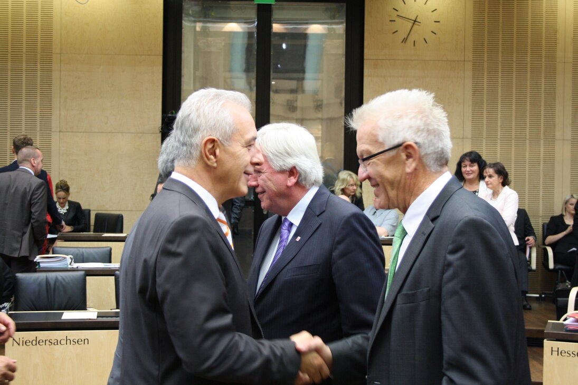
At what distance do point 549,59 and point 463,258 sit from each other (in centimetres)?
884

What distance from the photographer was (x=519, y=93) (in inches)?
368

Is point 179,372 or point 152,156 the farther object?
point 152,156

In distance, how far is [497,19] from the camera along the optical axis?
30.5ft

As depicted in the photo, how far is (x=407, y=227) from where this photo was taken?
5.77ft

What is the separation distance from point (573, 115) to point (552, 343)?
6.58m

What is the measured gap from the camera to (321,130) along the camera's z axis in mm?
9500

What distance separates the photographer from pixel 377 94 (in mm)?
9148

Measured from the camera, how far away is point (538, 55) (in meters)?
9.32

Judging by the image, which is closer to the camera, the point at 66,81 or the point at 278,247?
the point at 278,247

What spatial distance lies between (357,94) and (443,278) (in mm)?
8110

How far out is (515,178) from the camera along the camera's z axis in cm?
930

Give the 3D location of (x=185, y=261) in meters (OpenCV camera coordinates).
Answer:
(-0.24, 0.16, 1.46)

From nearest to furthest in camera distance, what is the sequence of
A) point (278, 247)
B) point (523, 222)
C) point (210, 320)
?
1. point (210, 320)
2. point (278, 247)
3. point (523, 222)

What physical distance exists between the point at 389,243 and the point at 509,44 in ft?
14.2

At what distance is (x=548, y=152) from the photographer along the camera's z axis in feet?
30.5

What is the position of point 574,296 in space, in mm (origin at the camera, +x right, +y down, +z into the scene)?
(1826, 667, 4004)

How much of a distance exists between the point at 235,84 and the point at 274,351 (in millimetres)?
8115

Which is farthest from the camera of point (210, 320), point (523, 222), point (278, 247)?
point (523, 222)

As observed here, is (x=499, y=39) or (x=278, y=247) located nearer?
(x=278, y=247)

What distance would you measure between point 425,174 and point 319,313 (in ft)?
2.41

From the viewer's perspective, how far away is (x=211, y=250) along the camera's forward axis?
151 centimetres

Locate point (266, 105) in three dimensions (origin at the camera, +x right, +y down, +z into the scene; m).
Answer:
(-0.33, -1.30, 9.38)
